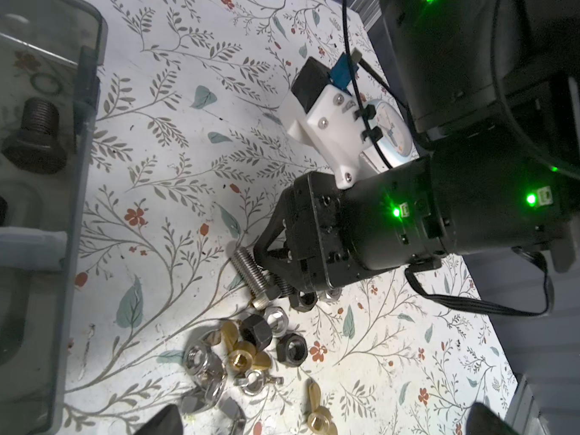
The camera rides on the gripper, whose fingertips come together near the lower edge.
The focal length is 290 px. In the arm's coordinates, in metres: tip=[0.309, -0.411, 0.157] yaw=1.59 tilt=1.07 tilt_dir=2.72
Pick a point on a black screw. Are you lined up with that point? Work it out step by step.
Black screw: at (32, 148)
Going straight down, the gripper lands at: (197, 414)
Offset right in the image ≈ -0.118 m
Offset up in the image ≈ 0.125 m
Image right, in the arm's axes = (cos(yaw), sin(yaw)) = (cos(1.59), sin(1.59)) = (-0.019, 1.000)
Image up, in the arm's axes = (-sin(yaw), cos(yaw)) = (-1.000, -0.019)
Move = offset right * image right + offset up * image up = -0.118 * (-0.019, 1.000) + 0.125 * (-1.000, -0.019) = (-0.123, -0.120) m
New position = tip + move = (0.309, -0.411) + (-0.123, -0.120) = (0.186, -0.531) m
Distance to move = sqrt((-0.123)^2 + (-0.120)^2) = 0.172 m
Lined up (within 0.02 m)? 0.172 >= 0.02, so no
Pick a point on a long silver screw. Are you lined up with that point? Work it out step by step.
Long silver screw: at (265, 292)
Going straight down, the gripper lands at: (197, 414)
Offset right in the image ≈ 0.041 m
Offset up in the image ≈ 0.085 m
Image right, in the arm's axes = (cos(yaw), sin(yaw)) = (cos(1.59), sin(1.59)) = (-0.019, 1.000)
Image up, in the arm's axes = (-sin(yaw), cos(yaw)) = (-1.000, -0.019)
Move = offset right * image right + offset up * image up = 0.041 * (-0.019, 1.000) + 0.085 * (-1.000, -0.019) = (-0.086, 0.039) m
New position = tip + move = (0.309, -0.411) + (-0.086, 0.039) = (0.223, -0.372) m
Distance to move = sqrt((-0.086)^2 + 0.039^2) = 0.094 m
Lined up (within 0.02 m)? 0.094 >= 0.02, so no
